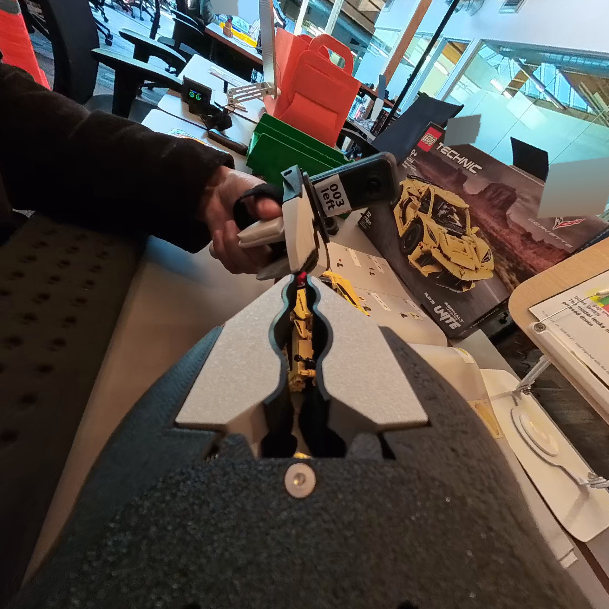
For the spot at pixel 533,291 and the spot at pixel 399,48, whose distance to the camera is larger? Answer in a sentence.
The spot at pixel 399,48 is further away.
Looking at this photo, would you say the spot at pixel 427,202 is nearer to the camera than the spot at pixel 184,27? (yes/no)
Yes.
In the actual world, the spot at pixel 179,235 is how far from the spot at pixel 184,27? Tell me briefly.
About 3457 mm apart.
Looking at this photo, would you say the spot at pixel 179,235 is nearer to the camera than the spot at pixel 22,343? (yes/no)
No.
